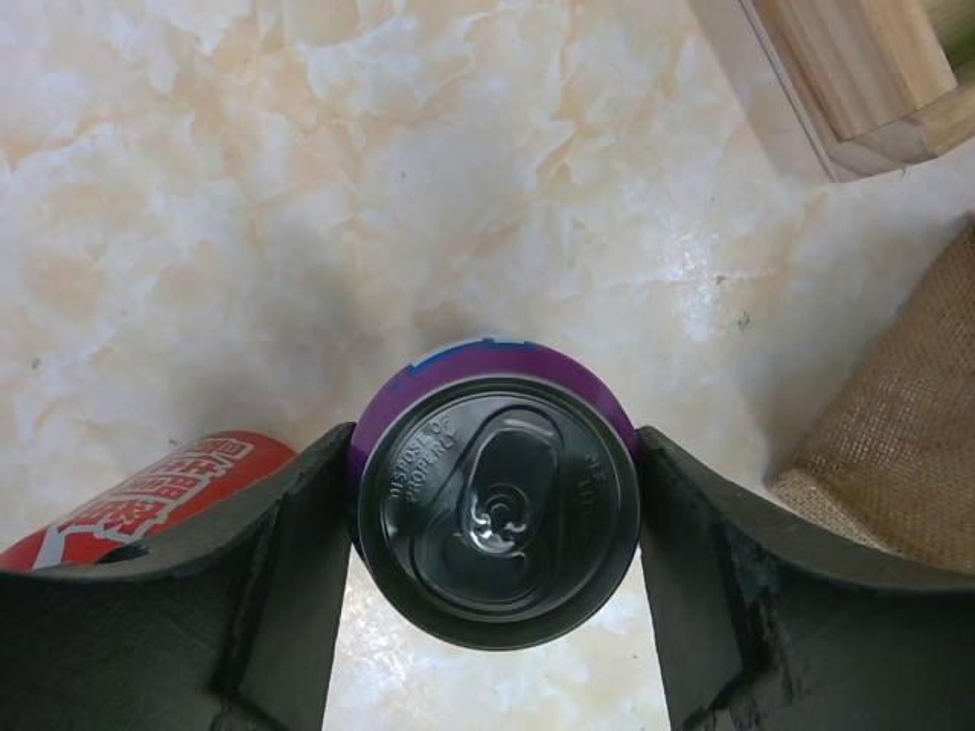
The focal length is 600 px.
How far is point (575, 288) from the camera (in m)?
0.23
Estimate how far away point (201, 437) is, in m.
0.22
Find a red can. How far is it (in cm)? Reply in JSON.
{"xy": [224, 463], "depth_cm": 18.6}
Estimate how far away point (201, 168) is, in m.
0.22
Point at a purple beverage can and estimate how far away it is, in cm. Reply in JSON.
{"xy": [492, 453], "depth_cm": 11.3}
